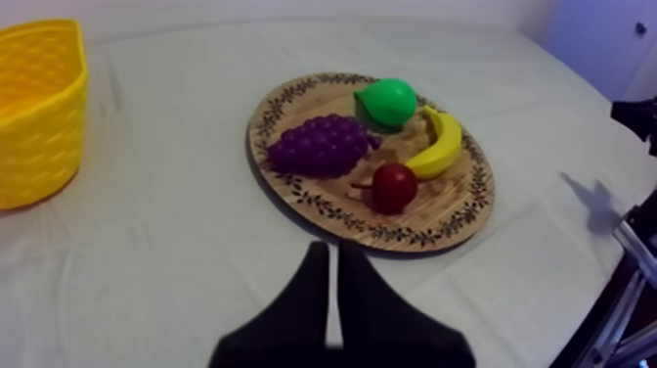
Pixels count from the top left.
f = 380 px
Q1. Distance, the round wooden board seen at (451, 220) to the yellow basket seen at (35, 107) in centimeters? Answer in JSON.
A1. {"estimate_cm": 44.0}

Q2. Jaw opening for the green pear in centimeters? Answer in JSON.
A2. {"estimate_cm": 7.3}

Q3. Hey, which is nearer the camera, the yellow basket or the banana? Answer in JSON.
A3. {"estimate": "yellow basket"}

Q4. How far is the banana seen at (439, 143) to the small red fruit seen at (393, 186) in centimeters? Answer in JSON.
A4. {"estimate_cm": 11.9}

